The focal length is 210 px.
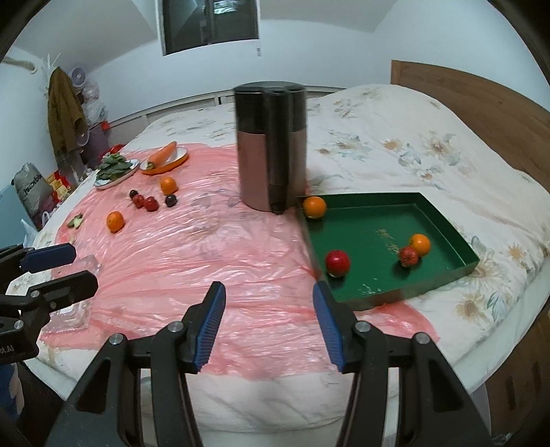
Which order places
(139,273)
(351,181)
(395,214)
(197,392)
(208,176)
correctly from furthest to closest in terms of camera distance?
(208,176)
(351,181)
(395,214)
(139,273)
(197,392)

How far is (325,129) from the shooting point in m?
0.754

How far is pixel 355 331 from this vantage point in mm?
71

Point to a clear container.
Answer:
[77, 309]

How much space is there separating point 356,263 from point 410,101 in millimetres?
919

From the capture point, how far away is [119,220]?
37.6 cm

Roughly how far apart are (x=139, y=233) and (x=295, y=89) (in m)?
0.375

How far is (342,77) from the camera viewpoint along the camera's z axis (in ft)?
5.248

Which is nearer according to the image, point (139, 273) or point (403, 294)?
point (403, 294)

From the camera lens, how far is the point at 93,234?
1.192ft

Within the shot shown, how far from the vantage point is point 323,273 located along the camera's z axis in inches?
9.38

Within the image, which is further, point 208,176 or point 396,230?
point 208,176

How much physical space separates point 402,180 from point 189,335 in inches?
22.20

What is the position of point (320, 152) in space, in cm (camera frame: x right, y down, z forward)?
(15.4, -23.2, 58.2)

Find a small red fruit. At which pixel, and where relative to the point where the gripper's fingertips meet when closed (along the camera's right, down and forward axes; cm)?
[408, 255], offset (20.0, -0.1, 12.6)

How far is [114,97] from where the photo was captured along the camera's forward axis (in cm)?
145.0

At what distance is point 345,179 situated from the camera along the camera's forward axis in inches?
18.28

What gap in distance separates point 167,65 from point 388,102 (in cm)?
194.6

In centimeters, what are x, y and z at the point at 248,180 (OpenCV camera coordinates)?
(-4.0, -9.7, 39.4)
